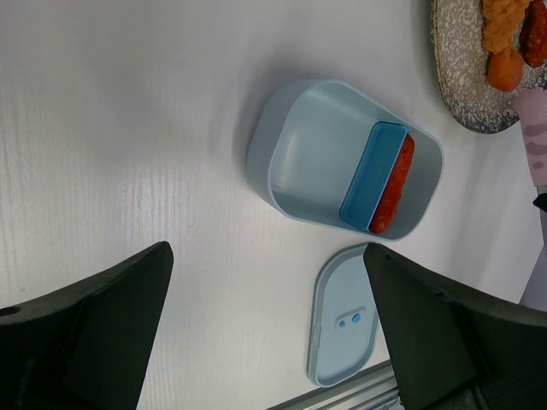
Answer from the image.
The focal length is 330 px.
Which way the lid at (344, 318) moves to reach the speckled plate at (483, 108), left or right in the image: right.
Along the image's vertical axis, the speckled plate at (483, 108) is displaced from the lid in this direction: up.
